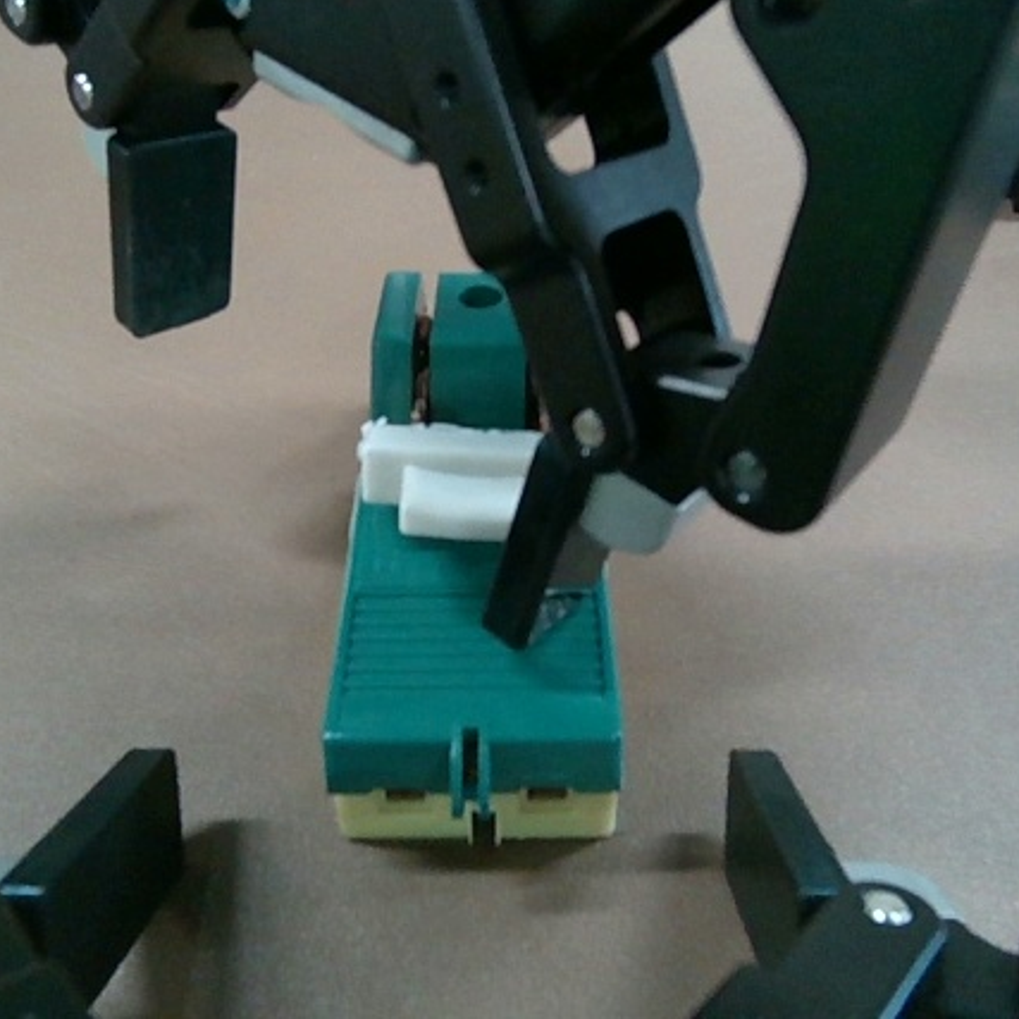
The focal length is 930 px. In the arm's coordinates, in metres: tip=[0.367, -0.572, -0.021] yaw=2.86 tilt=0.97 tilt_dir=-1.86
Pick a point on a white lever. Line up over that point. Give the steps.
White lever: at (449, 480)
Spot straight below the gripper: (455, 806)
Gap right in the picture ≈ 0.000 m
Gap up in the picture ≈ 0.023 m
Picture right, in the arm's axes = (cos(yaw), sin(yaw)) = (cos(2.86), sin(2.86)) = (-0.961, 0.278)
Picture up, in the arm's axes = (-sin(yaw), cos(yaw)) = (-0.278, -0.961)
Move = gap right × picture right + gap up × picture up = 0.000 × (-0.961, 0.278) + 0.023 × (-0.278, -0.961) = (-0.006, -0.022) m
New position = tip + move = (0.367, -0.572) + (-0.006, -0.022) = (0.361, -0.594) m
Length of the move = √((-0.006)² + (-0.022)²) = 0.023 m
Already lined up (within 0.02 m)? 0.023 ≥ 0.02, so no
